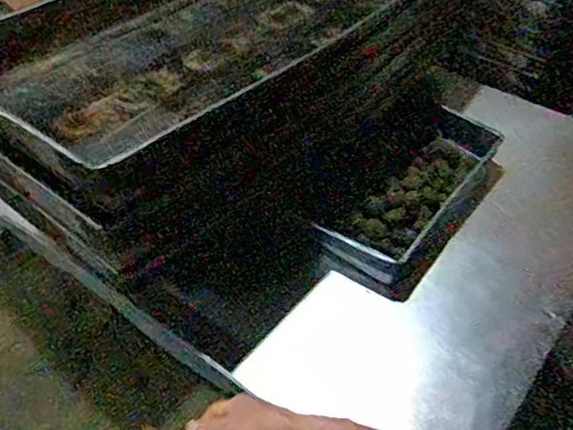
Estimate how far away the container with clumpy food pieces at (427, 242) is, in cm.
85.1
